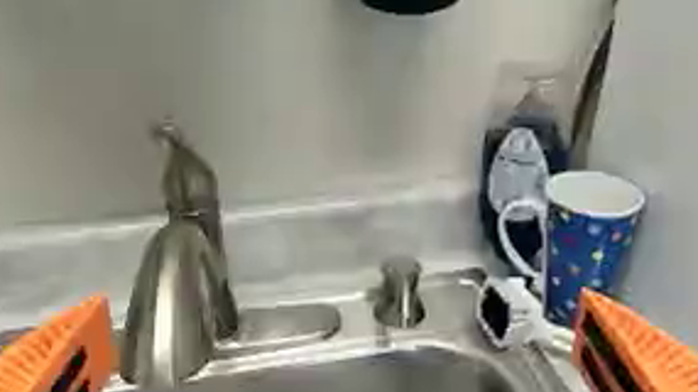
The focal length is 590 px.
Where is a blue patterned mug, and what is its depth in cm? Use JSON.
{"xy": [586, 251], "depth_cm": 54.6}
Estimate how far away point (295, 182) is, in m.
0.658
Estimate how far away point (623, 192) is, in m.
0.564
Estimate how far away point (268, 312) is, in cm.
61.5
